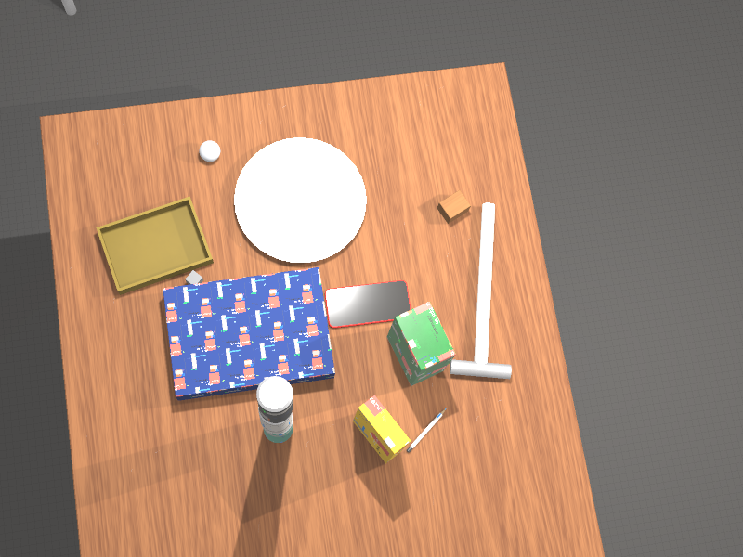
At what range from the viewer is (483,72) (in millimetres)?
2229

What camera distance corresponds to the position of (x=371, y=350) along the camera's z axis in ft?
6.797

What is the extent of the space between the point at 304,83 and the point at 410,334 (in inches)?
50.85

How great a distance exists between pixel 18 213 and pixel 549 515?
1604 millimetres

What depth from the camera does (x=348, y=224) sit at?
2.116 meters

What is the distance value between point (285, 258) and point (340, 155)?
0.753 feet

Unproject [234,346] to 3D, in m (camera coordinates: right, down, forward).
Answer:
(-0.244, 0.122, 2.005)

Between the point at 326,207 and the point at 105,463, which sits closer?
the point at 105,463

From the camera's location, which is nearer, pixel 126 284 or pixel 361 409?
pixel 361 409

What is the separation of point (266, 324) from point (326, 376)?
0.470 feet

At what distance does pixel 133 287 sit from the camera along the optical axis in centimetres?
204.9

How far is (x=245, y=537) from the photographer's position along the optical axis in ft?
6.469

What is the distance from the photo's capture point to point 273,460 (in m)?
2.008

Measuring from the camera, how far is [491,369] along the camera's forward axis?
2052 millimetres

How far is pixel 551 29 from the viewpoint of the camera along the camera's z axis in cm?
311.0

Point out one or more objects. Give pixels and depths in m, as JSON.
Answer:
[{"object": "ball", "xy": [209, 150], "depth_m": 2.107}, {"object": "tray", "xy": [154, 245], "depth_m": 2.090}]

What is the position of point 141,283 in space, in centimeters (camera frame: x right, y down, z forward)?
(-41.8, 0.9, 204.7)

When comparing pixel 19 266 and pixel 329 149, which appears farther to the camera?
pixel 19 266
